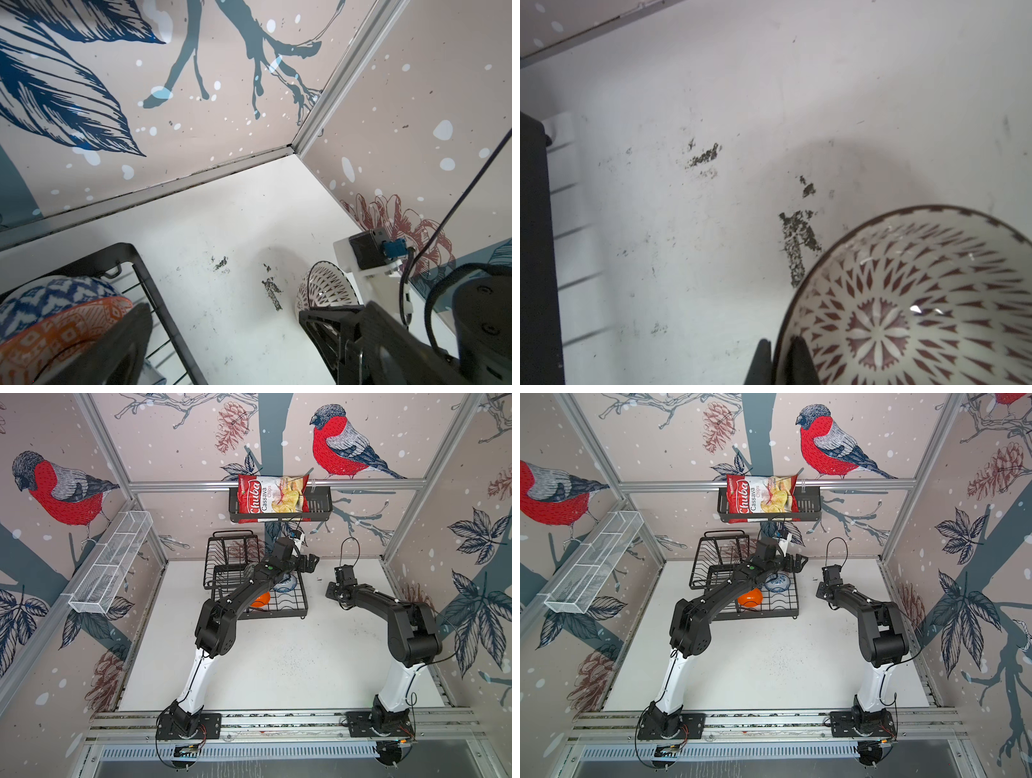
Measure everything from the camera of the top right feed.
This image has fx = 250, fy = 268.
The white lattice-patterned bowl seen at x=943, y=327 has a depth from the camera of 104 mm.
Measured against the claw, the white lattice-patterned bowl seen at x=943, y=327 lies right.
